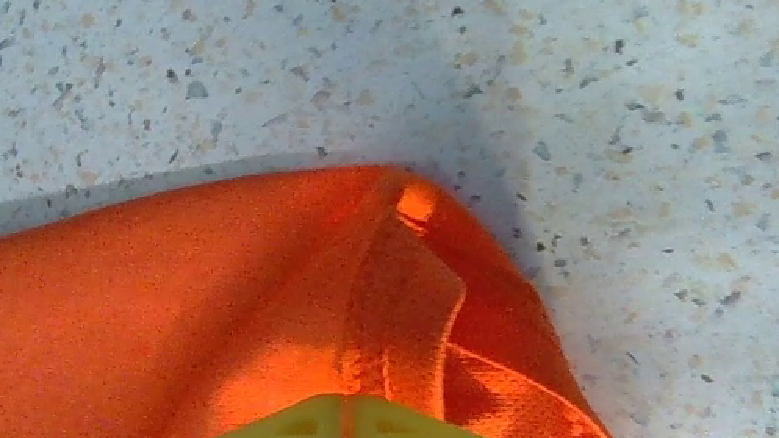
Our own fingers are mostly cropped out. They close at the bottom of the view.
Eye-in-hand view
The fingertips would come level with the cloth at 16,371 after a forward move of 4.7 centimeters.
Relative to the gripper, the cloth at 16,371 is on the left.
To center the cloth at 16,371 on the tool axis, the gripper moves 8.1 centimeters left and 3.3 centimeters down.
